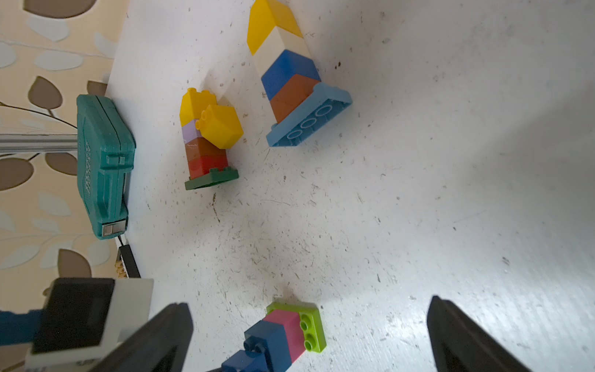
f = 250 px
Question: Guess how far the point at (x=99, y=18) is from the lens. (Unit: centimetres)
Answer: 45.4

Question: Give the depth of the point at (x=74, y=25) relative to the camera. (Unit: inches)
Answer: 17.7

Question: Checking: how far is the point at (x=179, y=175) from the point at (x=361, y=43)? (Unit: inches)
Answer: 12.2

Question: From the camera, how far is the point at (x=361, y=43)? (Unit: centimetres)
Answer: 17.0

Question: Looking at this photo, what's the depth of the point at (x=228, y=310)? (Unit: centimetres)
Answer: 32.4

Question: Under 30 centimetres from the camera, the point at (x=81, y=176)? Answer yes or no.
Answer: No.

